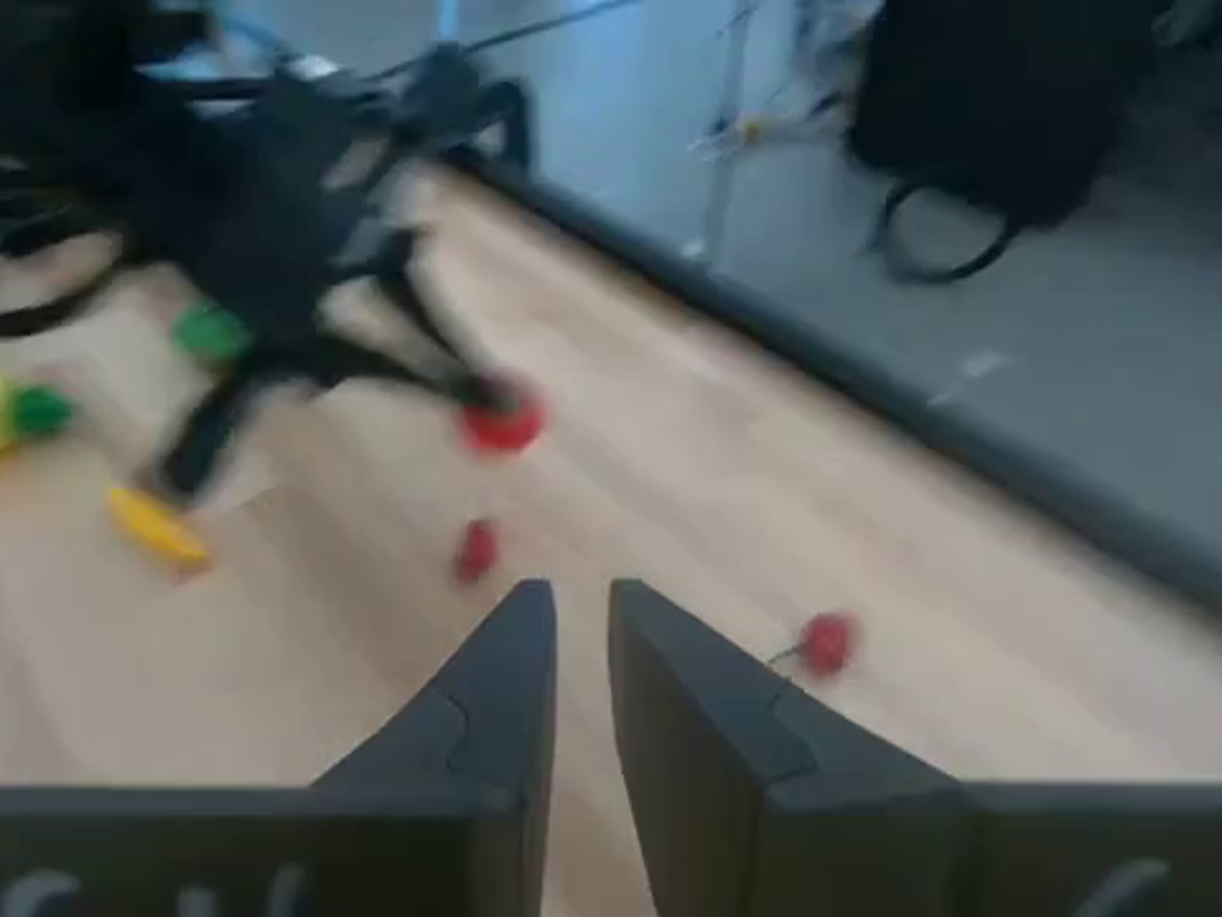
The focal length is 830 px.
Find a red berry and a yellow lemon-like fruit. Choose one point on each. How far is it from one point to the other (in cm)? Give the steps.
Red berry: at (828, 645), depth ≈ 32.0 cm
Yellow lemon-like fruit: at (166, 536), depth ≈ 37.3 cm
Difference in the image plane ≈ 28.3 cm
Depth difference = 37.3 - 32.0 = 5.3 cm
Total distance = √(difference in the image plane² + depth difference²) = √(28.3² + 5.3²) = 28.8 cm
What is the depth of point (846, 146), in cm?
237.1
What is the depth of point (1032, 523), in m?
0.381
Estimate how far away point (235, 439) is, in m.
0.282
